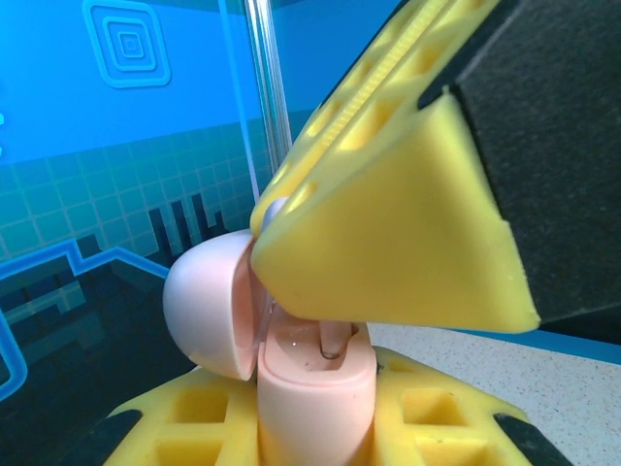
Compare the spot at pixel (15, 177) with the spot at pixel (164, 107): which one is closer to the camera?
spot at pixel (15, 177)
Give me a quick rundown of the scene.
Yellow gripper fingers with black parts are around a small pale pink case with its lid open. Behind it there's a blue and teal patterned backdrop with a shiny metal pole, and a light speckled surface is off to the right.
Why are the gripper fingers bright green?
They're not, they're yellow.
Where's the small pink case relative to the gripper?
It's between the yellow gripper fingers.
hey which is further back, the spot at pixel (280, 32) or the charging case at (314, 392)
spot at pixel (280, 32)
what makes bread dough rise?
Yeast giving off gas
